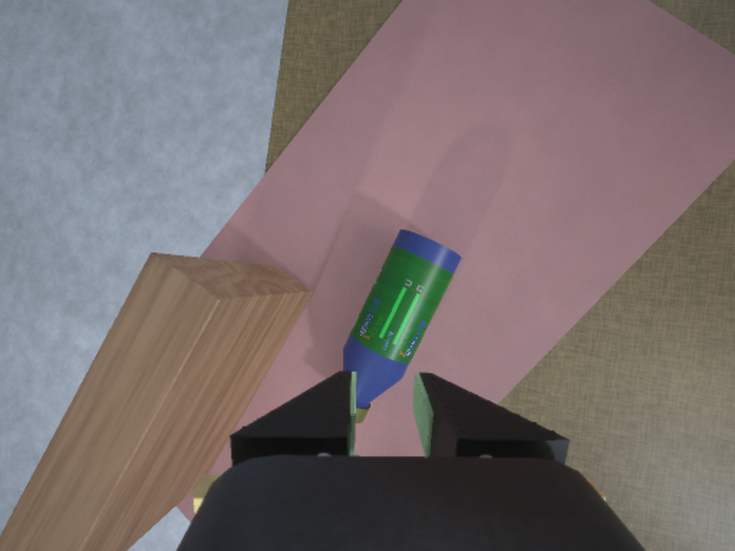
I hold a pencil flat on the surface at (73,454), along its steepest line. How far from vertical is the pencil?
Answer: 90°
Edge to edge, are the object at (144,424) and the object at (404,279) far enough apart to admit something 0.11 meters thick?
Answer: no
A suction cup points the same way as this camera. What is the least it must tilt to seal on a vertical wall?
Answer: 80°
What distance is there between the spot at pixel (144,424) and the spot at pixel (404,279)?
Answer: 0.18 meters
